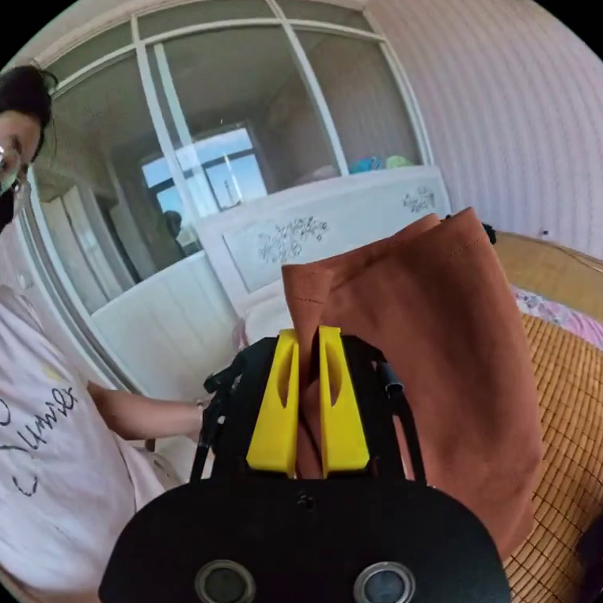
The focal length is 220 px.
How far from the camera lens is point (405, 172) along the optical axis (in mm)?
1435

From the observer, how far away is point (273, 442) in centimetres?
5.9

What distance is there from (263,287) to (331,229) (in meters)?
0.531

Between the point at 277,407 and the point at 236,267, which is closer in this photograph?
the point at 277,407

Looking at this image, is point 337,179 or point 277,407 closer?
point 277,407

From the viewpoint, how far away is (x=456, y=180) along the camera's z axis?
1.464m

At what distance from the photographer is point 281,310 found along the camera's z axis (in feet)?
2.811

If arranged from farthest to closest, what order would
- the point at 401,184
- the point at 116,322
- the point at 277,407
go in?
the point at 401,184 > the point at 116,322 > the point at 277,407

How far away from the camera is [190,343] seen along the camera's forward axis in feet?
4.062

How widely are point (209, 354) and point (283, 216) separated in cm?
93.7

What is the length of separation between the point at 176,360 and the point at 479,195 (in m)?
2.524

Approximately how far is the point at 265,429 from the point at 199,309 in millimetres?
1278

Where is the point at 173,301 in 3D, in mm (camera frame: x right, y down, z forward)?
(-725, -13, 1149)

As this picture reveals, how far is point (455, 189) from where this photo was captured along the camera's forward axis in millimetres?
1508

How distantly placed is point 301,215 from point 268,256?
305mm

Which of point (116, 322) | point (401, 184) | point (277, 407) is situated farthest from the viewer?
point (401, 184)

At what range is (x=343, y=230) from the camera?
132.9cm

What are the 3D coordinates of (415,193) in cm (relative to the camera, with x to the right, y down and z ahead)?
(85.5, -84.7, 148.0)

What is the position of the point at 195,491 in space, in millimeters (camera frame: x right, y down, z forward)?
(-28, 47, 39)

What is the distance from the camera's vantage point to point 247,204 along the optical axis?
114.1 cm

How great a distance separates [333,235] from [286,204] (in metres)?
0.329

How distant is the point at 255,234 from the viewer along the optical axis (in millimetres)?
1166
